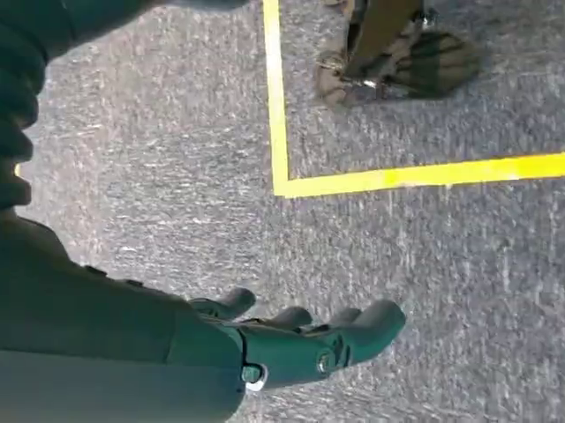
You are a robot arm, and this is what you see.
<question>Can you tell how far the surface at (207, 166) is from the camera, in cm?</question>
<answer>It's about 61.2 cm away.</answer>
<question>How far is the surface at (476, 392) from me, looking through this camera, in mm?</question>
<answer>I'd say 417 mm.</answer>
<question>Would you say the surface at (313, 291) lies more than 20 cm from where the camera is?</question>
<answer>Yep</answer>
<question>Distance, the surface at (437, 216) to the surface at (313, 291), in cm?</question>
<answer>Somewhere around 18.9 cm.</answer>
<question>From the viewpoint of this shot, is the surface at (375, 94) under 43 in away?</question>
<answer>Yep</answer>
